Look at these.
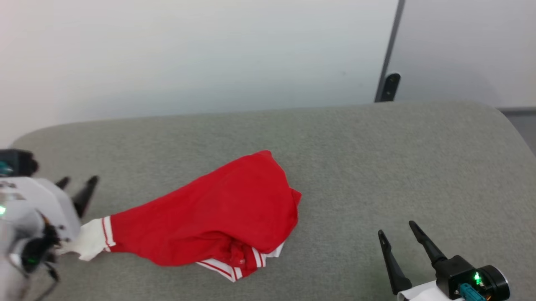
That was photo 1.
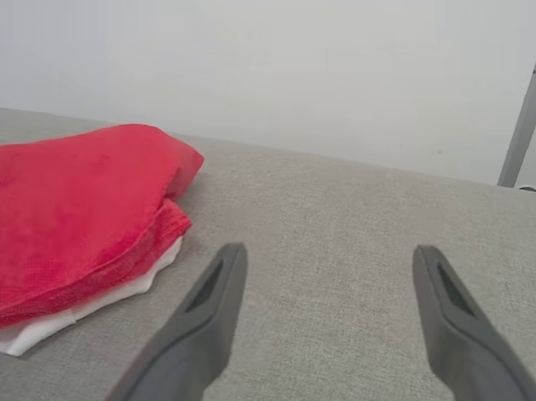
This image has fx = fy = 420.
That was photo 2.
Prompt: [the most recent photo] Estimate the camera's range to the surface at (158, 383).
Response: 7.3 cm.

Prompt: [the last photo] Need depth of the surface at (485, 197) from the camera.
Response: 39.4 cm.

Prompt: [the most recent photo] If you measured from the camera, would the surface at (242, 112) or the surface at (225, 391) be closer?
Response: The surface at (225, 391).

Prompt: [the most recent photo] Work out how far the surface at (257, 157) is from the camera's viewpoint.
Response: 45.5 cm.

